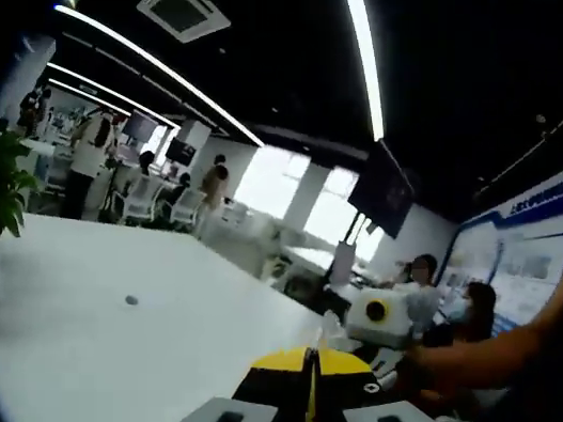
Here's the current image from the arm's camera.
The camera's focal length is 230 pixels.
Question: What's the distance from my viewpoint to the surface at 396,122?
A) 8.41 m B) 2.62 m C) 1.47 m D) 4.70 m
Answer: B)

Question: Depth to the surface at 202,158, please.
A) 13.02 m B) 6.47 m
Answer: B)

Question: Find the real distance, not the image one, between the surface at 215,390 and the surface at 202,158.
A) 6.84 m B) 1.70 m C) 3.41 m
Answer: A)

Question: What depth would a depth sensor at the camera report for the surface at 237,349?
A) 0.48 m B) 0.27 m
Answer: A)

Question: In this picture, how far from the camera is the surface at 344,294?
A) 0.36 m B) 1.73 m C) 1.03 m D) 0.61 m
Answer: C)

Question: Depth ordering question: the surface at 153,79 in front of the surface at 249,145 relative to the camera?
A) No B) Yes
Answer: B)

